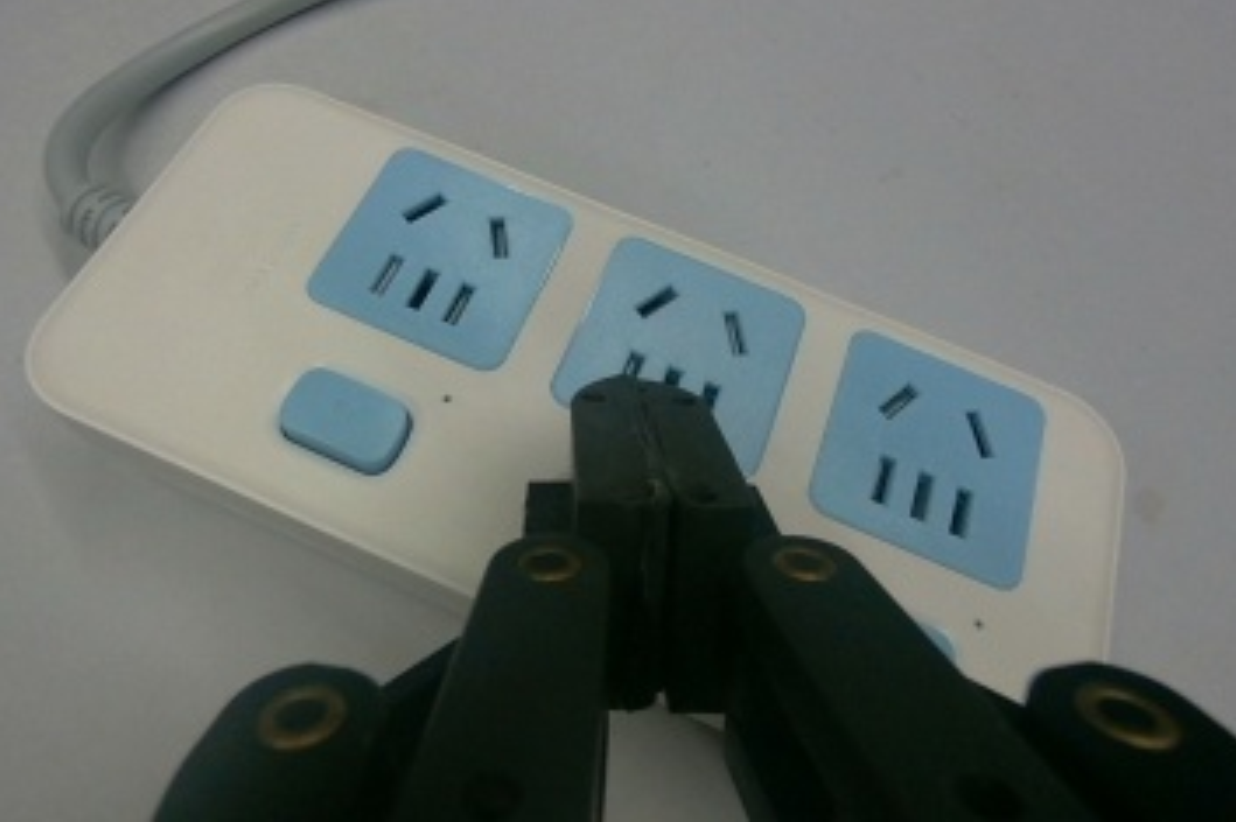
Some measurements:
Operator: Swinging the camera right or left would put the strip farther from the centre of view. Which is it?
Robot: right
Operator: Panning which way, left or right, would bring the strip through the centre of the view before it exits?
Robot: left
